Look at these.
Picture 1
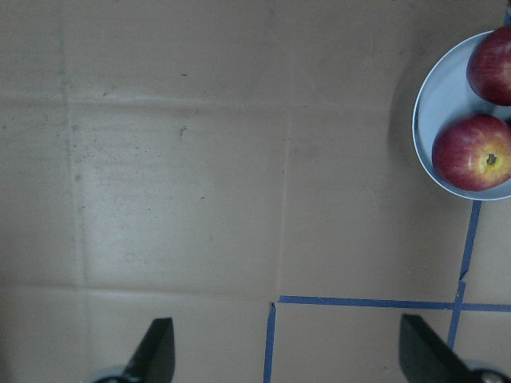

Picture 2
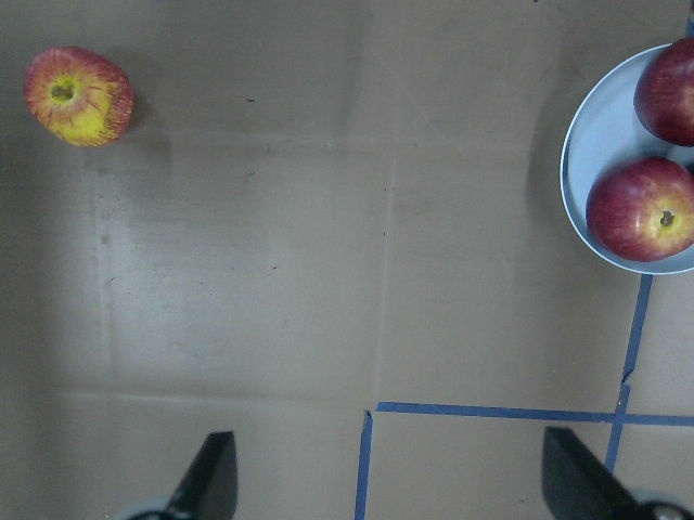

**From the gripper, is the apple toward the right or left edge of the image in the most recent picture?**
Left

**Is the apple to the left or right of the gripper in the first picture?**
Right

